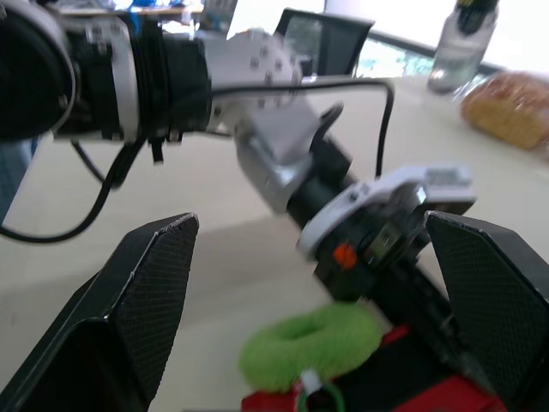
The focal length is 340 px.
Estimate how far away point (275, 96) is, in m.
0.23
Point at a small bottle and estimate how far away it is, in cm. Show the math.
Location: (469, 26)
Edges: (441, 38), (484, 52)
Span in pixels = √((484 - 441)² + (52 - 38)²) = 45 px
Physical span ≈ 7.9 cm
Distance = focal length × physical span / span in pixels = 340 × 7.9 / 45 = 59.7 cm
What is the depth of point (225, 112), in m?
0.23
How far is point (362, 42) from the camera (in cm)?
88.0
